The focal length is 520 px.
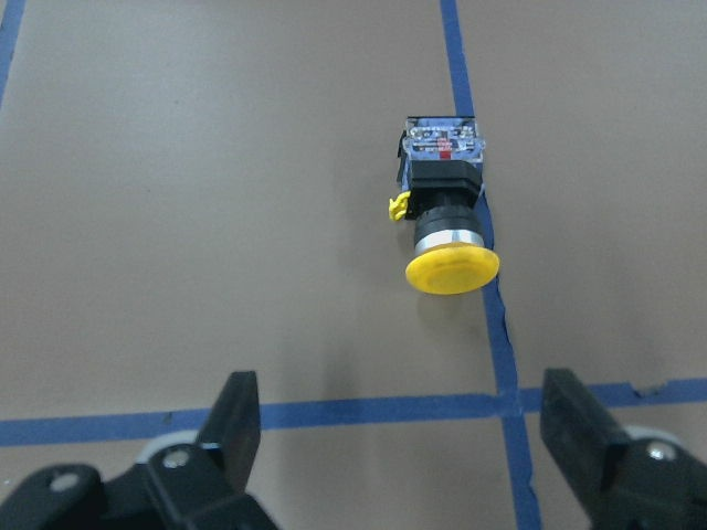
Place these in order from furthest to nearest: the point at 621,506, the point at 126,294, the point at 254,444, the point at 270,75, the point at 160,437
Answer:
1. the point at 270,75
2. the point at 126,294
3. the point at 160,437
4. the point at 254,444
5. the point at 621,506

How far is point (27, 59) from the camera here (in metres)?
0.270

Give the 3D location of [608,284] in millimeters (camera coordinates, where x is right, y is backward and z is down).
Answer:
(114, -239, 10)

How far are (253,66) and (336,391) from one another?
176 millimetres

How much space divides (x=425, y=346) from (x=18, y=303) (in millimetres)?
176

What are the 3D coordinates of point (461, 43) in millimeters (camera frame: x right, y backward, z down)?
(55, -290, -124)

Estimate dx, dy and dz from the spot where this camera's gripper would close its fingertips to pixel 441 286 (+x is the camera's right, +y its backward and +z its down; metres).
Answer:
(0.022, -0.059, -0.029)

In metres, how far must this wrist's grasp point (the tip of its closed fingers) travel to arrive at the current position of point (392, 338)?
0.065

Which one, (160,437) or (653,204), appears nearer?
(160,437)

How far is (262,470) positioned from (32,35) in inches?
10.11

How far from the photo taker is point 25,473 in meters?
0.196

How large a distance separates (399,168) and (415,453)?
12.6cm

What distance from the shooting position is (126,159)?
0.820 ft

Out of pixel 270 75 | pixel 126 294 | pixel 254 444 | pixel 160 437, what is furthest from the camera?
pixel 270 75

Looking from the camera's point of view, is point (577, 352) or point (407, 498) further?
point (577, 352)

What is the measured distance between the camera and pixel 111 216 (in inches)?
9.36

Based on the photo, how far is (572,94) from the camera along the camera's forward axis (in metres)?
0.281

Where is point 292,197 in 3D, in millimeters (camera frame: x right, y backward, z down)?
(-34, -247, -32)

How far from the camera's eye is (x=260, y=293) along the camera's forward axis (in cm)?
22.8

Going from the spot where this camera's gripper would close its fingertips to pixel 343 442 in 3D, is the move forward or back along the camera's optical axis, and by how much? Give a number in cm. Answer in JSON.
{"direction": "forward", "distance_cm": 4.7}

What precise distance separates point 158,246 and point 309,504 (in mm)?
128

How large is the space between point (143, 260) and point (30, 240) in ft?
0.170

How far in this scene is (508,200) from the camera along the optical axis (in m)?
0.253

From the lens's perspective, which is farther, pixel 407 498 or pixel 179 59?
pixel 179 59

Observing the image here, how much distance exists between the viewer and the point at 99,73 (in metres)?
0.268

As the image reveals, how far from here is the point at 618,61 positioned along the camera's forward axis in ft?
0.957

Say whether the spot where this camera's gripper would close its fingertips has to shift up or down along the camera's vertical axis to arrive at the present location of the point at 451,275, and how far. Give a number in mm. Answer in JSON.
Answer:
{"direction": "up", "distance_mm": 34}
